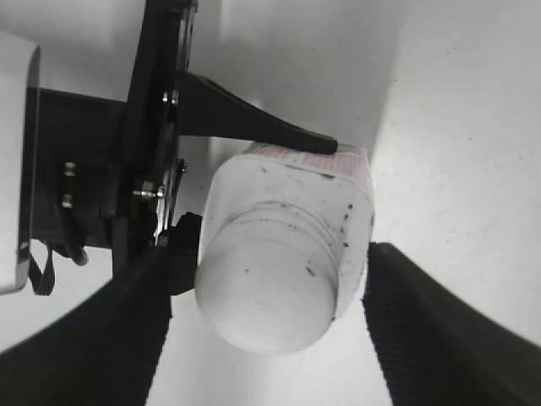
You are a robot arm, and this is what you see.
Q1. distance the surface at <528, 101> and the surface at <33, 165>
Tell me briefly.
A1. Roughly 0.195 m in a straight line.

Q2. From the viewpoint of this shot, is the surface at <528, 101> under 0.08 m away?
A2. No

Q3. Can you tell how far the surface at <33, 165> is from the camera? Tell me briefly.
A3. Its depth is about 0.109 m.

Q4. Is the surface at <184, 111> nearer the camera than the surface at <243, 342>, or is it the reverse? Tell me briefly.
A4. The surface at <243, 342> is closer.

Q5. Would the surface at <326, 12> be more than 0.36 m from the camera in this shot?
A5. No

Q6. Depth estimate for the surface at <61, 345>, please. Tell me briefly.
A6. About 0.072 m.

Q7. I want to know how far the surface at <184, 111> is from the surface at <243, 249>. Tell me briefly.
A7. I'd say 0.071 m.

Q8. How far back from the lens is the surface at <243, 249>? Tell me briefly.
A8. Roughly 0.108 m from the viewpoint.

